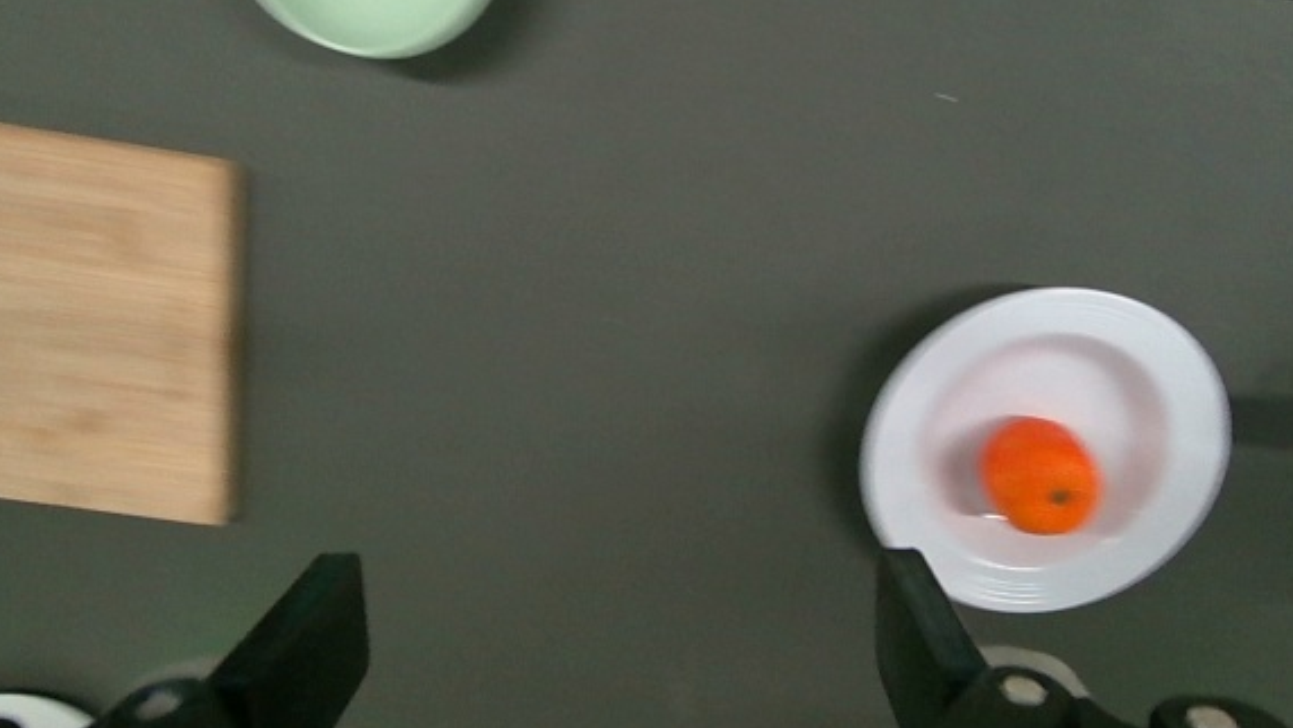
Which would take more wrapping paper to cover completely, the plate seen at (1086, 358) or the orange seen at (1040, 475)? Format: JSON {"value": "the plate"}
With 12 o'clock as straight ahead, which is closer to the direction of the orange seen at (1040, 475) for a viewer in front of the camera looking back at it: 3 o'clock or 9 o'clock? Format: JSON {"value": "9 o'clock"}
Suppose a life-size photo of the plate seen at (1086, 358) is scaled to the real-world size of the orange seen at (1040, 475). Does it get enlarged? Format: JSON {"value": "no"}
